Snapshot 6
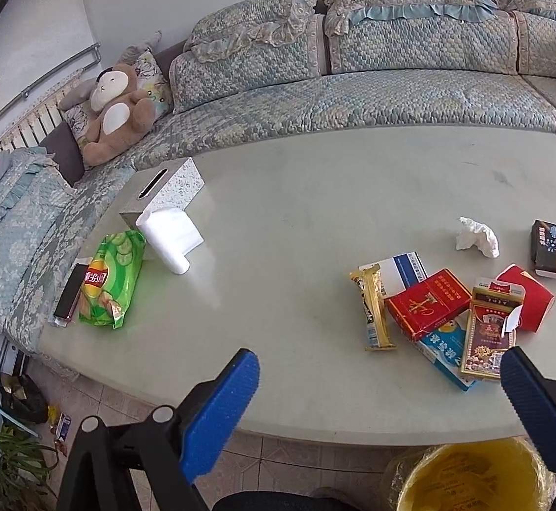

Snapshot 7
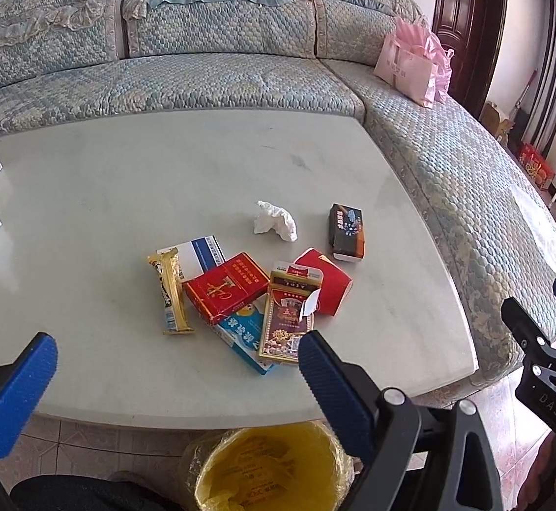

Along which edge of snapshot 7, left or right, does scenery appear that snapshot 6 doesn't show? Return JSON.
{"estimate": "right"}
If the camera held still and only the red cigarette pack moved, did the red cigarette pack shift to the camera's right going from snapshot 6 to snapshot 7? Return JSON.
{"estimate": "no"}
